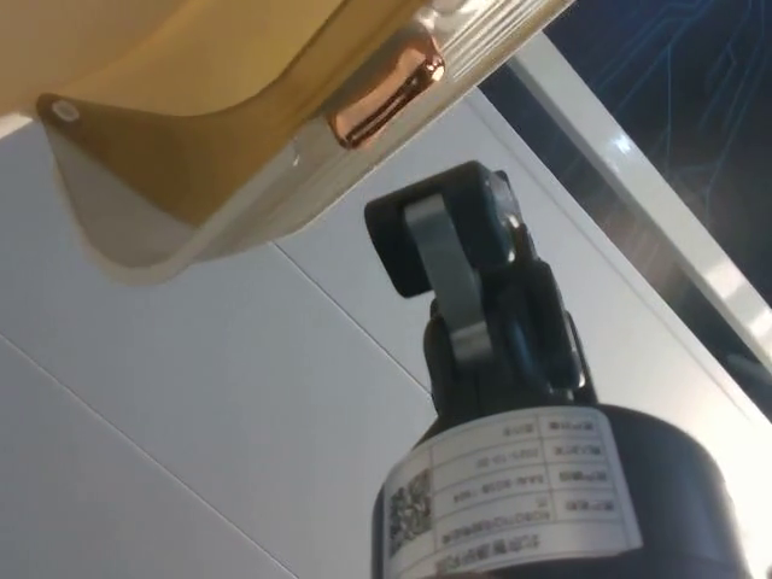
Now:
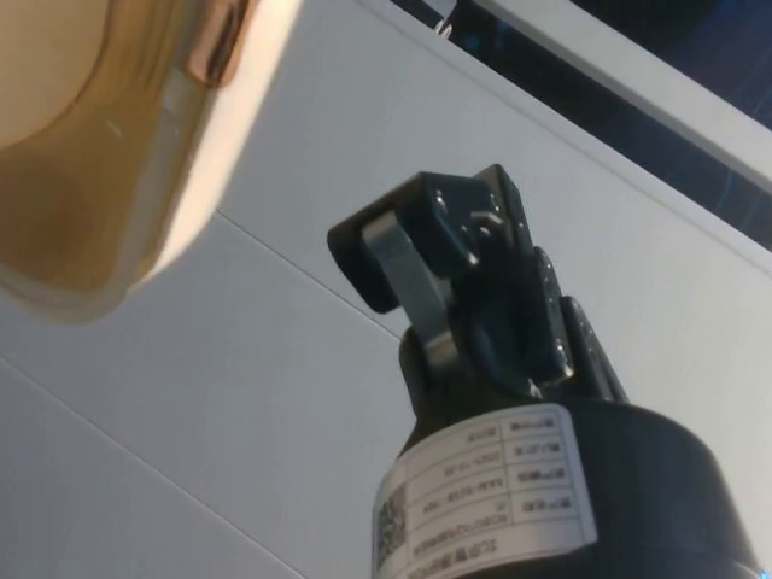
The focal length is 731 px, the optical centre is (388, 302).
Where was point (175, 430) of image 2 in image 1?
[23, 293]
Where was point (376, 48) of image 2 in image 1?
out of view
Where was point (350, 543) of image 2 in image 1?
[193, 421]
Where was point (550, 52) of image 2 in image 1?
out of view
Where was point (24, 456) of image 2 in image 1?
out of view
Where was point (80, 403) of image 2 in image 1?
out of view
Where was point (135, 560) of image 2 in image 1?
out of view
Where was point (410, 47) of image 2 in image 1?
out of view
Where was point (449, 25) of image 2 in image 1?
out of view
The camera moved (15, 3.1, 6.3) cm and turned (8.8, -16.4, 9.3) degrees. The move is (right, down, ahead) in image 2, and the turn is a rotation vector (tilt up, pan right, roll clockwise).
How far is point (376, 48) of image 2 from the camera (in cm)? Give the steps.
Match in image 1: out of view, so can't triangulate
Estimated depth ≈ 113.1 cm
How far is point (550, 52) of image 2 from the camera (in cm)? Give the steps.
Match in image 1: out of view, so can't triangulate
Estimated depth ≈ 141.1 cm
